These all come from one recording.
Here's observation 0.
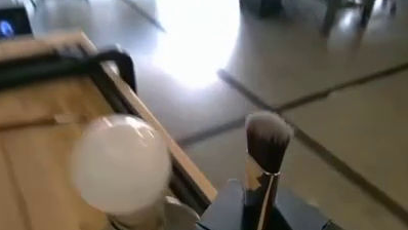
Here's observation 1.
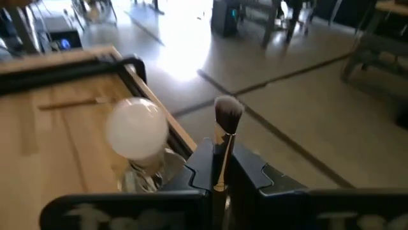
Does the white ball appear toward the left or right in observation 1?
Left
